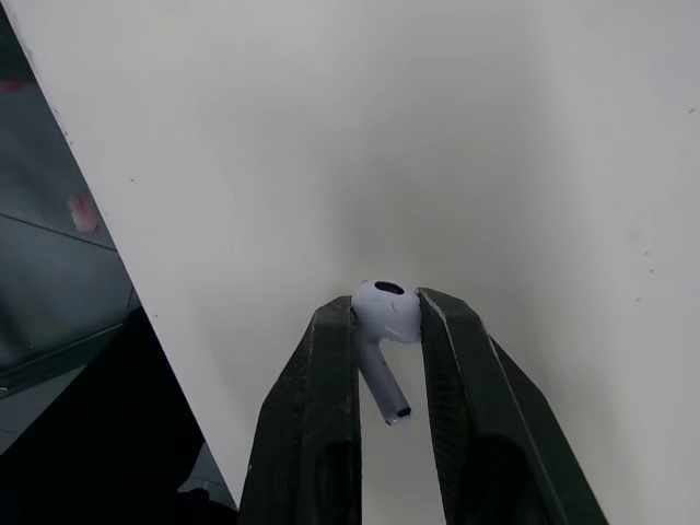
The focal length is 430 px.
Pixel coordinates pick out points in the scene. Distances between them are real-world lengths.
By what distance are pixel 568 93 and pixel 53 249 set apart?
93.0 cm

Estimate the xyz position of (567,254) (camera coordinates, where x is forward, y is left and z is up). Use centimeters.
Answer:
(11.2, -5.7, 0.3)

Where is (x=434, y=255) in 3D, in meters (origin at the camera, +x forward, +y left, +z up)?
(0.112, -0.022, 0.003)

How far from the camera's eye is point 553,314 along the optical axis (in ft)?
0.38

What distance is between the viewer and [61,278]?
809mm

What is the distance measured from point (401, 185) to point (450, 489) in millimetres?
69

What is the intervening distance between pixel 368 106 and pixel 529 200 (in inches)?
1.87

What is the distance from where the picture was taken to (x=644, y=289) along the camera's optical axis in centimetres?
11.4

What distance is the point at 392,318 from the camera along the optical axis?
9.2cm

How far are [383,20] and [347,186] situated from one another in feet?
0.13

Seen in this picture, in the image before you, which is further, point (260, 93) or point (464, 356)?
point (260, 93)

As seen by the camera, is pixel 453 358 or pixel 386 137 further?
pixel 386 137

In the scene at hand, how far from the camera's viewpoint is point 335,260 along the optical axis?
11.2 cm

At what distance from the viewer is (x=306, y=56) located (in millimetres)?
100

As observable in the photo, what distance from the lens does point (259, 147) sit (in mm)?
106

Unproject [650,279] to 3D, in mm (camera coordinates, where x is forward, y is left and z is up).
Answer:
(113, -81, -3)

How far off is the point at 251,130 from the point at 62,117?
48 mm

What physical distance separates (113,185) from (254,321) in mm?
51

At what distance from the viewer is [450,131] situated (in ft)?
0.34

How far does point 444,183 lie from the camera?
10.7 cm
